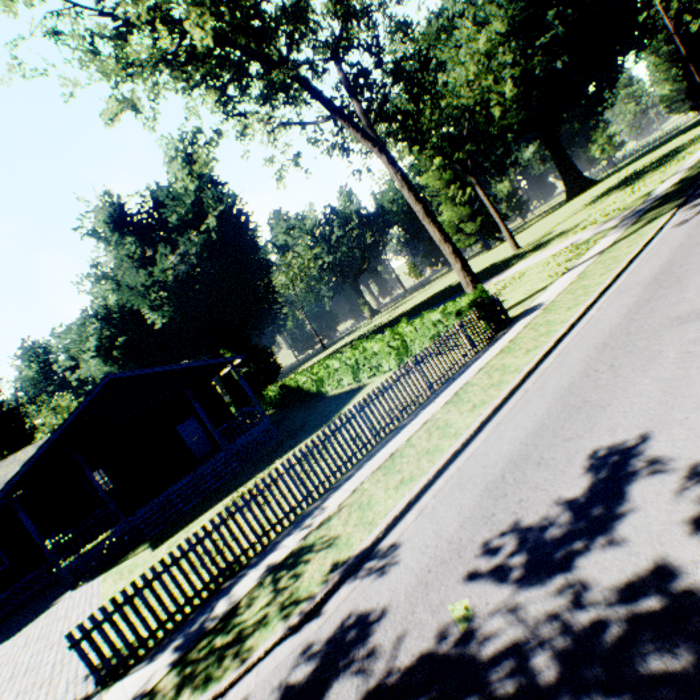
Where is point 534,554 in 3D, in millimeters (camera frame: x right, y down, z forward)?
(2108, 2332, 4848)

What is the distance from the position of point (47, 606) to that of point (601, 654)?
20654 millimetres

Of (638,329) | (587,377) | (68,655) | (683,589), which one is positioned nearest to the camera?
(683,589)

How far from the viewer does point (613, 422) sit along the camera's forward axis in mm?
6297

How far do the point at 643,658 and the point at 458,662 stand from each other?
64.9 inches

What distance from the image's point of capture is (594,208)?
35158 millimetres

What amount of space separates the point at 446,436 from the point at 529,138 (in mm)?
78804

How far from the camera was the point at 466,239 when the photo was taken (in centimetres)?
7164

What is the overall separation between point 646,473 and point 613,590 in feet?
5.52

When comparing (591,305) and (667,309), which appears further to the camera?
(591,305)

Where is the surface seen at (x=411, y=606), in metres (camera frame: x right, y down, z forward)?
(0.76, 3.15, 5.25)

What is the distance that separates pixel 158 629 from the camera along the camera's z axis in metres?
8.29

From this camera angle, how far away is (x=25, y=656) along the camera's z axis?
12401 mm

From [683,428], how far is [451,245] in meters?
13.5

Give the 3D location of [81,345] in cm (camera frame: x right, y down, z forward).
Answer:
(-2131, -37, 3383)

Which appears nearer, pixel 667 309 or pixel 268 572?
pixel 268 572

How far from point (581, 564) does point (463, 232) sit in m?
71.8

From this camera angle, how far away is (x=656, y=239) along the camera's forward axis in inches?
576

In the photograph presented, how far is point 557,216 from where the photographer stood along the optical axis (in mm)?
52067

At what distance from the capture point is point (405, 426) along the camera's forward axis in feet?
37.5

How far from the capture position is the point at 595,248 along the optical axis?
18779 millimetres

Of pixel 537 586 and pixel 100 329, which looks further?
pixel 100 329

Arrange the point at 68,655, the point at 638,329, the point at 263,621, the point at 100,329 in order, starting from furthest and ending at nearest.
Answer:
the point at 100,329
the point at 68,655
the point at 638,329
the point at 263,621
